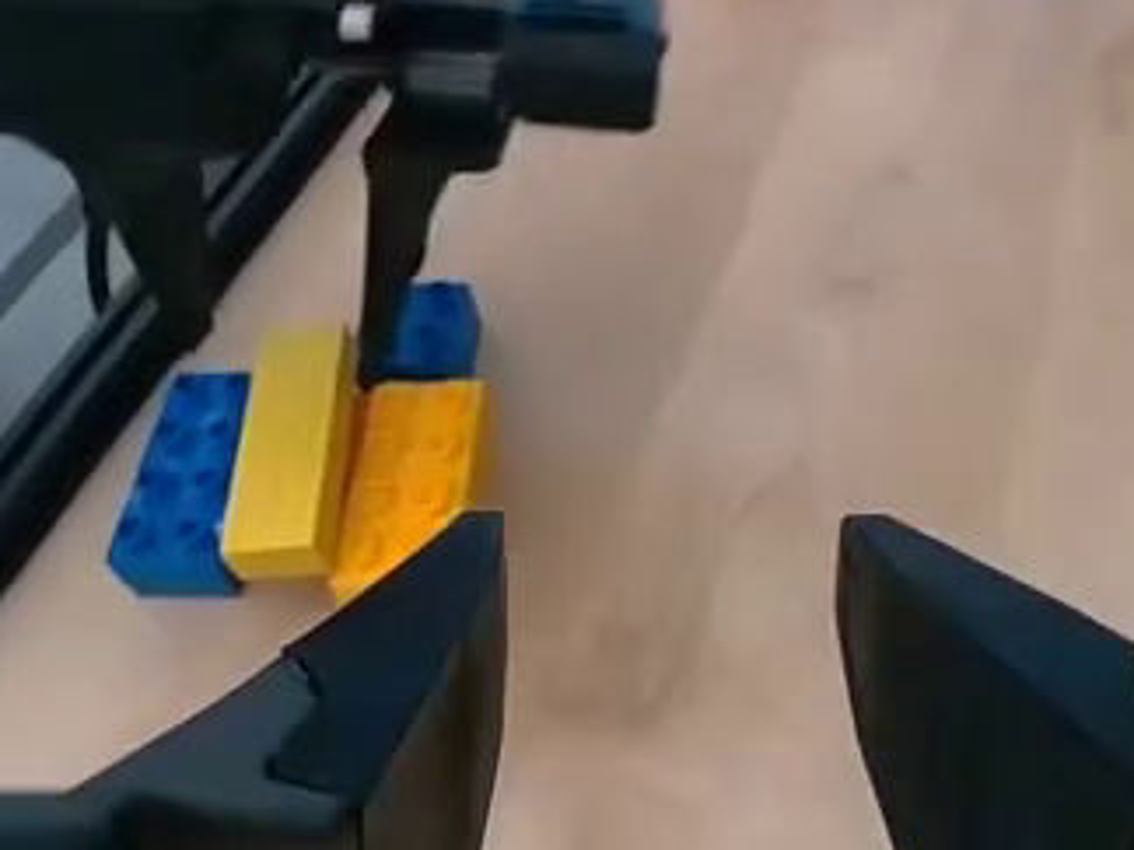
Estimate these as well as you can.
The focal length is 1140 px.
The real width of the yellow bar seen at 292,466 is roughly 1.1 inches.
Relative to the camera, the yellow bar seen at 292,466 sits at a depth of 11.1 inches.
